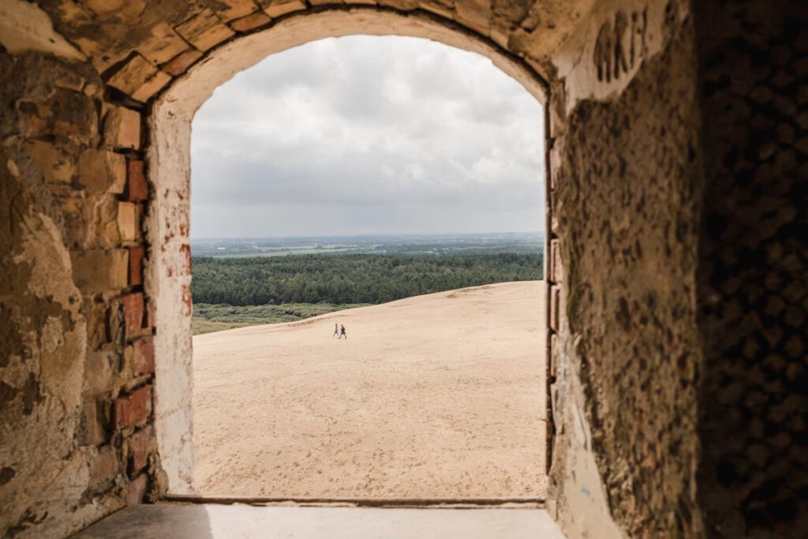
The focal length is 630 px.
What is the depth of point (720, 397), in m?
0.536
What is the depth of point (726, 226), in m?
0.532
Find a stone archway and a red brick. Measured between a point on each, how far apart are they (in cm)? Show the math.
Stone archway: pixel (177, 186), depth ≈ 99.9 cm
Red brick: pixel (140, 449), depth ≈ 91.6 cm
Gap in the image plane ≈ 39.3 cm
Depth gap = 99.9 - 91.6 = 8.3 cm
Distance = √(gap in the image plane² + depth gap²) = √(39.3² + 8.3²) = 40.2 cm
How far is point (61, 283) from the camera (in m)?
0.807
